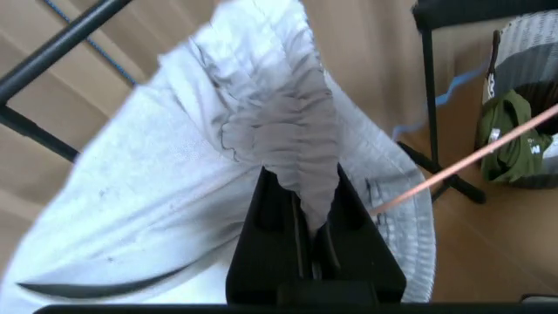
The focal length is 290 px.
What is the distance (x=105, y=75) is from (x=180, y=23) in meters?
0.200

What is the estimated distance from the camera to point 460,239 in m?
1.011

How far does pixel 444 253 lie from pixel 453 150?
1.439ft

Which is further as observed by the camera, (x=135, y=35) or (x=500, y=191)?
(x=500, y=191)

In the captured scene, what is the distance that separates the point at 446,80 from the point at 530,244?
70.6 cm

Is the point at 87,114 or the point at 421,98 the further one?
the point at 421,98

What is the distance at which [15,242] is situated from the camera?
2.542ft

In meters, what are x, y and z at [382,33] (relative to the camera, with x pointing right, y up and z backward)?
(0.336, 0.392, -0.920)

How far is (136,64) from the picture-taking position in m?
0.632

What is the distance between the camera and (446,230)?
1.044 metres

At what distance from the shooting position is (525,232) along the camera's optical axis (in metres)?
0.940

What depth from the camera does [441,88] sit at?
1.278m

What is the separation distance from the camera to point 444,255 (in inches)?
39.44

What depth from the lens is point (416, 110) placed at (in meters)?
1.257

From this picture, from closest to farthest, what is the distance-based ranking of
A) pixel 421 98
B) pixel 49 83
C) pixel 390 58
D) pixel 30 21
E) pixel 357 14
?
1. pixel 30 21
2. pixel 49 83
3. pixel 357 14
4. pixel 390 58
5. pixel 421 98

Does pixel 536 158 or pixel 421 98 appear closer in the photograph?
pixel 536 158

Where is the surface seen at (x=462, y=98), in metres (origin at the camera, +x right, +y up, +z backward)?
(0.843, 0.259, -1.305)

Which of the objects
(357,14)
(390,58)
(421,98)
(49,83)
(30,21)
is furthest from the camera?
(421,98)

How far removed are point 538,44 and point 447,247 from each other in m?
0.740

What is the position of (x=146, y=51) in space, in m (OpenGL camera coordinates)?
(-0.300, 0.241, -0.659)

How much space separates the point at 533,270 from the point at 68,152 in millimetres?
1242

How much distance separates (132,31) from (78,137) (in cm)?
28.3

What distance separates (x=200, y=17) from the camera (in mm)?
661
